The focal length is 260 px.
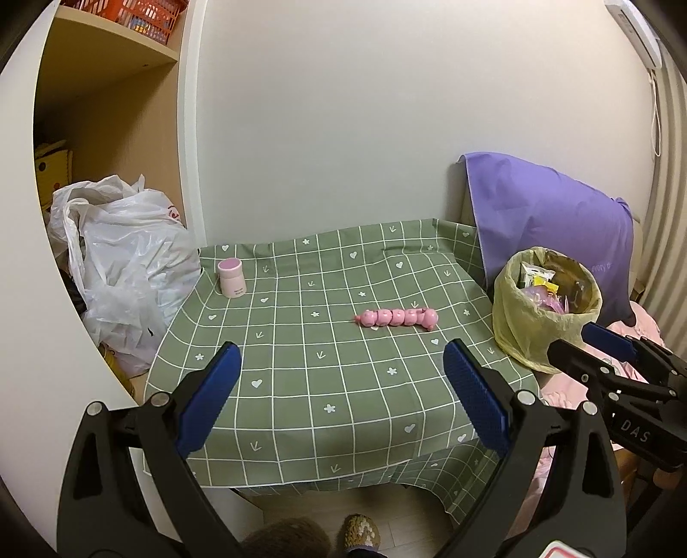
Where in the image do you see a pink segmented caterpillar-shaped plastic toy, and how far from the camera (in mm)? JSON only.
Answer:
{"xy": [397, 318], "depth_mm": 442}

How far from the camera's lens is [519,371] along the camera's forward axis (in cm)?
35.4

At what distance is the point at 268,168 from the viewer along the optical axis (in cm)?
49.5

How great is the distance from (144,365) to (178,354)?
63mm

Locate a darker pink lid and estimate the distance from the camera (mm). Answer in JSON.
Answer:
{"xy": [229, 264], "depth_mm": 484}

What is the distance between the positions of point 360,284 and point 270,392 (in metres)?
0.30

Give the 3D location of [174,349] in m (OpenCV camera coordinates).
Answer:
(-0.261, 0.115, 0.342)

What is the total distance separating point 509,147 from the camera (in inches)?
21.21

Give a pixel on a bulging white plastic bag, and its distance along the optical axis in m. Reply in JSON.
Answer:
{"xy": [129, 266], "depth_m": 0.270}

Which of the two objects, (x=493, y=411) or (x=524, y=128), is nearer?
(x=493, y=411)

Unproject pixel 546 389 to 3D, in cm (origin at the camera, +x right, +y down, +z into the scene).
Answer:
(42.5, 23.6, 38.7)

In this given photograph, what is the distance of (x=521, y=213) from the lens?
1.643 feet

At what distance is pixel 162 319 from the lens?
0.34 metres

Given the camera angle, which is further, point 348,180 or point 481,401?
point 348,180

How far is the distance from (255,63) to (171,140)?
0.22 metres

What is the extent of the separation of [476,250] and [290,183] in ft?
1.46

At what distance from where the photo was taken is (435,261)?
557 mm

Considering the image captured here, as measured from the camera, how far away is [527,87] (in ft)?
1.48

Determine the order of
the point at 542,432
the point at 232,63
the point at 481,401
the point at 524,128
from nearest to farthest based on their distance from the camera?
the point at 542,432, the point at 481,401, the point at 232,63, the point at 524,128

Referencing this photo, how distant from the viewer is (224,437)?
259 mm
